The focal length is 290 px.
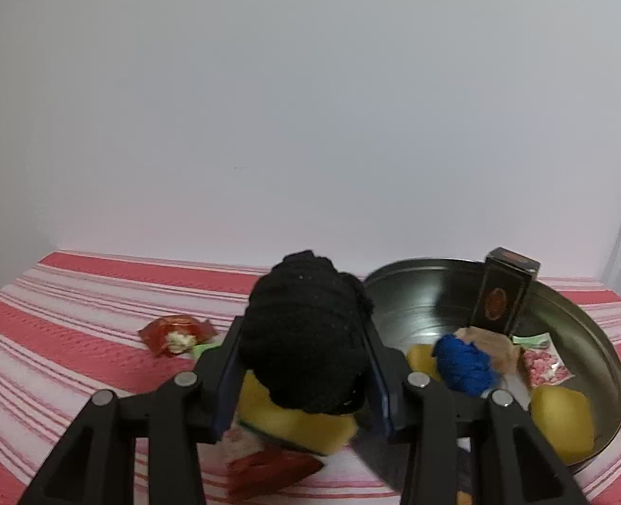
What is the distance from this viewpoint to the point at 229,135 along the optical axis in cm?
33.6

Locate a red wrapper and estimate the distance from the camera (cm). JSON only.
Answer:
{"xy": [171, 330], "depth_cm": 23.0}

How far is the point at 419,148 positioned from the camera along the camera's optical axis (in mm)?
348

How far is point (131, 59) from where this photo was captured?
0.28 metres

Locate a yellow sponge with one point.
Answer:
(562, 420)

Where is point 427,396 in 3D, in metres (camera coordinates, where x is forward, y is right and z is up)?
(0.069, 0.033, -0.040)

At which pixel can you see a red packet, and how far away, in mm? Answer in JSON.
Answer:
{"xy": [268, 472], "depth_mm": 138}

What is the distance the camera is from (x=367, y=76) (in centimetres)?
30.8

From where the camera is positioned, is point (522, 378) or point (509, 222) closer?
point (522, 378)

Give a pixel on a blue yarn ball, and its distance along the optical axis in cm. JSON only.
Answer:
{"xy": [465, 363], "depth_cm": 15.8}

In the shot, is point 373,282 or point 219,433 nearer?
point 219,433

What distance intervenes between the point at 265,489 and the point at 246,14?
463 millimetres

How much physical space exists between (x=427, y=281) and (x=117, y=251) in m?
0.45

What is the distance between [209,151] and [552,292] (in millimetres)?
452

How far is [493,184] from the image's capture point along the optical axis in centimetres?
36.8

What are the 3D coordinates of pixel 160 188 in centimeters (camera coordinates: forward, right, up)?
(35.9, -20.9, 8.9)

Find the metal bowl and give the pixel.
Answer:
(596,335)

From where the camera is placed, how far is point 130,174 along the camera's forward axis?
0.35 m

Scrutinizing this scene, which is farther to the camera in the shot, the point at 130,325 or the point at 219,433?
the point at 130,325

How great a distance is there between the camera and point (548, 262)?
1.415 ft

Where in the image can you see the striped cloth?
(50,330)

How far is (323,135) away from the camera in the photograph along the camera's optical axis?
13.40 inches

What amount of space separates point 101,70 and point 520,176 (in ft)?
2.16
